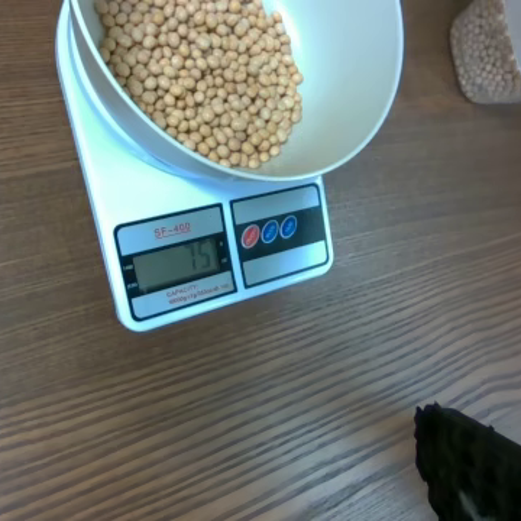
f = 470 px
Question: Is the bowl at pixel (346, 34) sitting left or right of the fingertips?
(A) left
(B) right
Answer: B

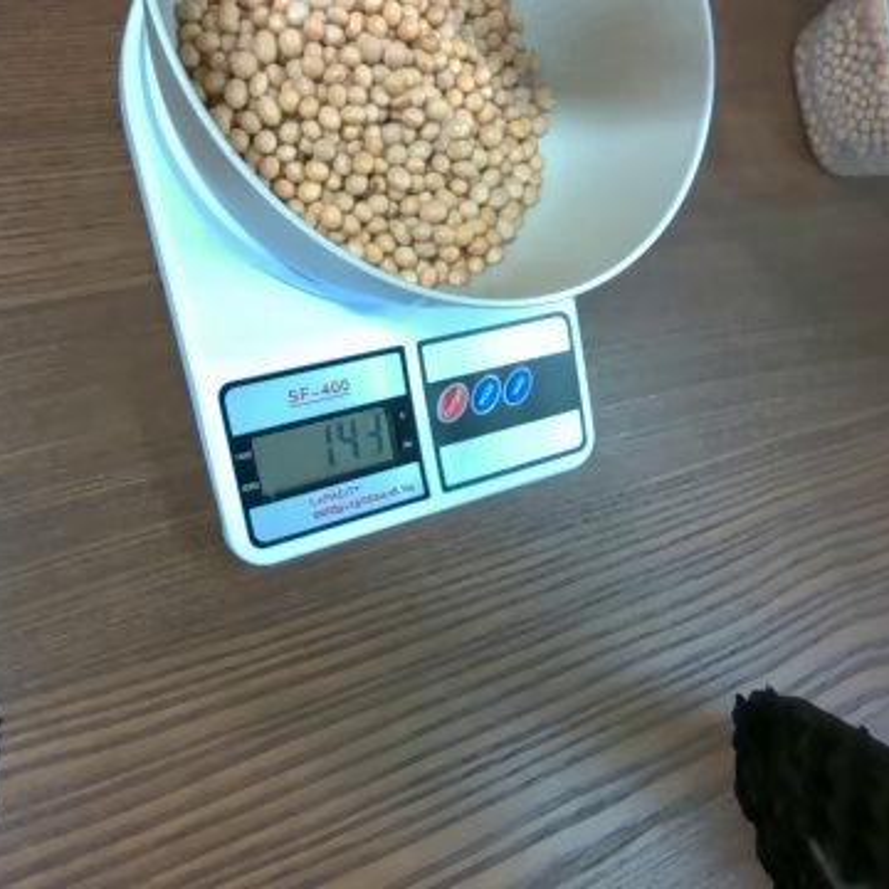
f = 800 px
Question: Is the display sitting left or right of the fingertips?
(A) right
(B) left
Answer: B

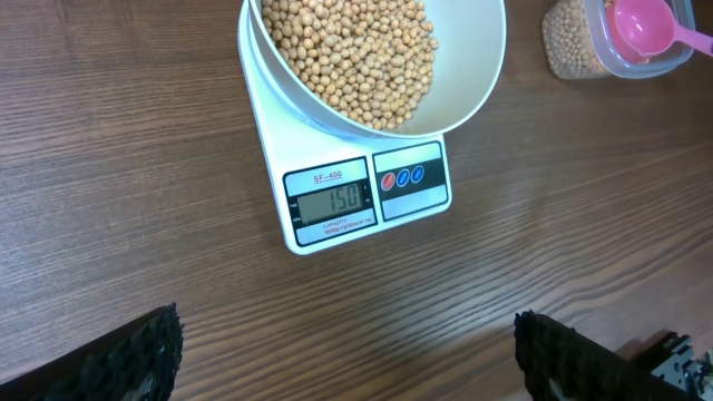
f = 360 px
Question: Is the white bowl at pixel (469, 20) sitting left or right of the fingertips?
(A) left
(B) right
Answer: B

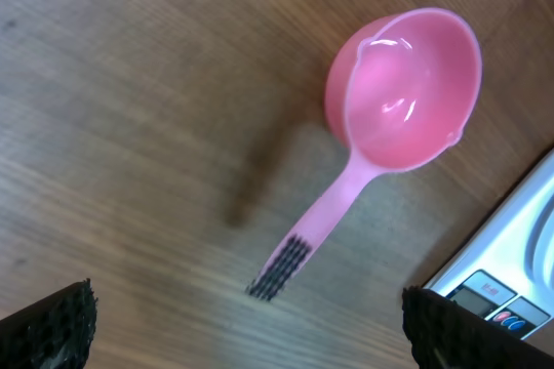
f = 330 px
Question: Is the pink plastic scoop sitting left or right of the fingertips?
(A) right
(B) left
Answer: A

